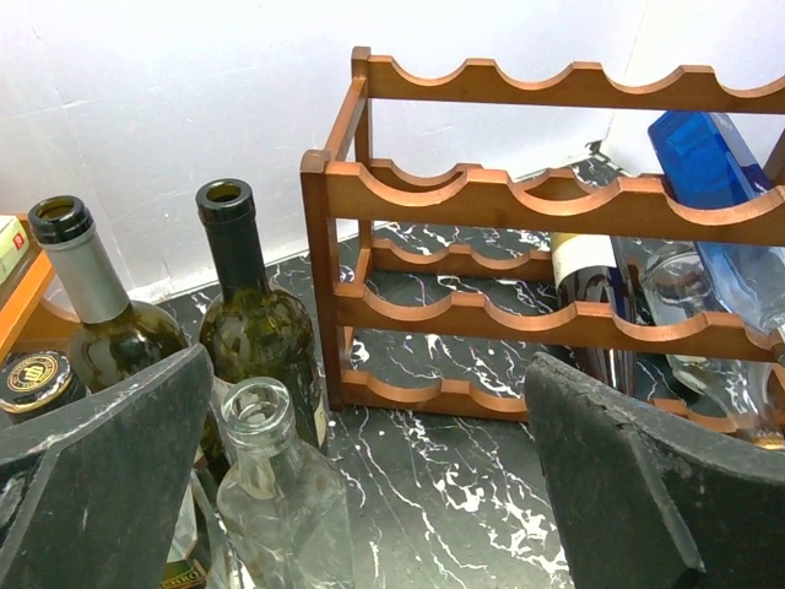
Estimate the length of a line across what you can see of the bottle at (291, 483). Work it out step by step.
Actual span ≈ 5.9 cm
Edge pixels: (219, 491), (340, 478)
Span in the image = √((340 - 219)² + (491 - 478)²) = 122 px
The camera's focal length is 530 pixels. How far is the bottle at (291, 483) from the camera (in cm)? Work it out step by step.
Distance = focal length · actual span / span in the image = 530 · 5.9 / 122 = 25.6 cm
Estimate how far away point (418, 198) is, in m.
0.359
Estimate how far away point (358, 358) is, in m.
0.570
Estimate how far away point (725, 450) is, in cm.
7.8
